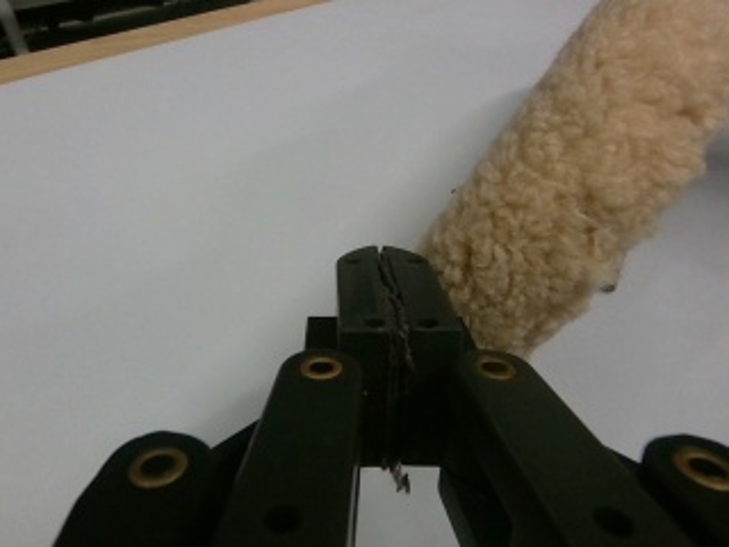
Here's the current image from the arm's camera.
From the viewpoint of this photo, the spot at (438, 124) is 30.3 centimeters away.
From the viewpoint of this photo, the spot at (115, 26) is 175.8 centimeters away.
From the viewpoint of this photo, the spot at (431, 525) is 14.6 centimeters away.
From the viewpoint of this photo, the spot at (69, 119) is 28.3 centimeters away.
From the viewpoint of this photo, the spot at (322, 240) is 22.6 centimeters away.
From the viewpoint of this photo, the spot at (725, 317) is 21.1 centimeters away.
